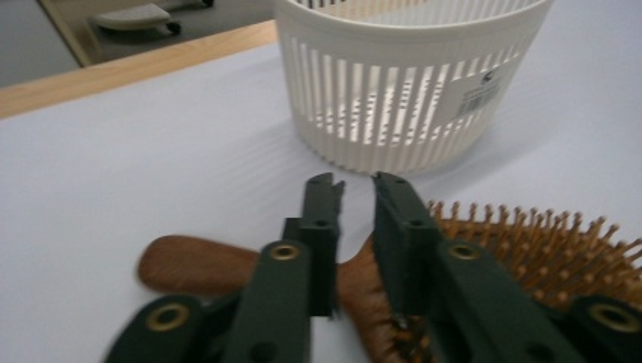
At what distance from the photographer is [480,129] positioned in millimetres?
213

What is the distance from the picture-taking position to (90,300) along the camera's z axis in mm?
166

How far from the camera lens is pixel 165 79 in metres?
0.298

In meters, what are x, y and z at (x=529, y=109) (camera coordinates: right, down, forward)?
(0.161, -0.056, 0.253)

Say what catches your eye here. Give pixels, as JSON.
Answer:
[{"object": "hairbrush", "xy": [529, 242]}]

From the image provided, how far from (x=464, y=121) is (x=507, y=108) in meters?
0.095

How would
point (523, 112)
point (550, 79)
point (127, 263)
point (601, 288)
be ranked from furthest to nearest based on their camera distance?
point (550, 79) → point (523, 112) → point (127, 263) → point (601, 288)

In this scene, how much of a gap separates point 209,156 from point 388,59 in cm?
14.3

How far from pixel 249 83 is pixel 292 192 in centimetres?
13.1

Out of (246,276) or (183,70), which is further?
(183,70)

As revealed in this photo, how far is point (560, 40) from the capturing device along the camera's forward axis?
12.59 inches

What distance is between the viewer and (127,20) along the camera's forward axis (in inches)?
59.39

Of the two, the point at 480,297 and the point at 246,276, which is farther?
the point at 246,276

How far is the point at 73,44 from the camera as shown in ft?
3.543

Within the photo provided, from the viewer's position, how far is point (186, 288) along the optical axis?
0.514 ft

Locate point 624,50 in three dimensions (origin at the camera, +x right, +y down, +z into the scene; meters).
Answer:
(0.280, -0.121, 0.302)

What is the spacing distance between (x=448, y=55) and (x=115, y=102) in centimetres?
26.6

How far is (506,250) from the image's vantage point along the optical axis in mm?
142
